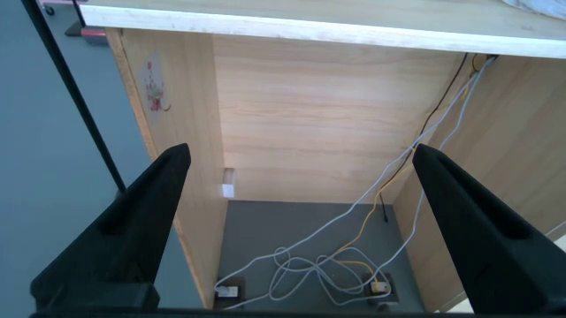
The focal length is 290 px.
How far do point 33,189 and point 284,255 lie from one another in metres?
1.080

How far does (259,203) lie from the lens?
3.794ft

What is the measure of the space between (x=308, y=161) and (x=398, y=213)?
45.8cm

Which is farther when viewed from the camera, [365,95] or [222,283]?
[222,283]

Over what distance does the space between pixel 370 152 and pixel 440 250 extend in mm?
372

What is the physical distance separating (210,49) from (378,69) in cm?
42.9

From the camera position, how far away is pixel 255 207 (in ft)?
3.766

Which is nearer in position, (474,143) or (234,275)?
(474,143)

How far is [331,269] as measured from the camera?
1.014 metres

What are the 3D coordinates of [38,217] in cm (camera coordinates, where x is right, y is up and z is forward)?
(-94.4, -19.1, 110.2)

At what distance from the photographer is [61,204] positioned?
3.763 feet

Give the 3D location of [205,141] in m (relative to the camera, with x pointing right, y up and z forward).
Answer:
(-0.191, 0.064, 0.713)

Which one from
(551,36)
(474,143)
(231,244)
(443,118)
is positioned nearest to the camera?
(551,36)

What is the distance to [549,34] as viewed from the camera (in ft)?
0.976

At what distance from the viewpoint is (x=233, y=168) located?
1.015 m

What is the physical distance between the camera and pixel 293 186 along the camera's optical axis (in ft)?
3.593

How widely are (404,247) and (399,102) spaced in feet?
1.849

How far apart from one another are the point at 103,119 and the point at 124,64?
4.559ft

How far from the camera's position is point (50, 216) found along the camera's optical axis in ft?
3.631

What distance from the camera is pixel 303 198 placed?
115.2 cm

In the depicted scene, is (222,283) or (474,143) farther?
(222,283)

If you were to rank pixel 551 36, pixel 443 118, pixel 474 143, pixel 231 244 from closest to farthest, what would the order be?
pixel 551 36
pixel 474 143
pixel 443 118
pixel 231 244

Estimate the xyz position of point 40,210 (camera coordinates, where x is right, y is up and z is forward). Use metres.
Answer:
(-0.952, -0.166, 1.119)
